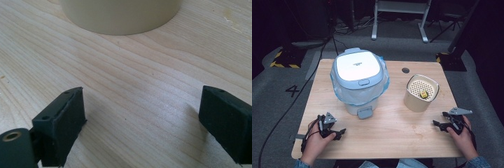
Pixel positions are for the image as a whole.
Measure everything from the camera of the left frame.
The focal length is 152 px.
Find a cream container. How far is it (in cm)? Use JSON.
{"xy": [121, 16], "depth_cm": 12.2}
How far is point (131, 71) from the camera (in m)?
0.12
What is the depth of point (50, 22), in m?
0.15
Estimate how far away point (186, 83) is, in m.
0.11
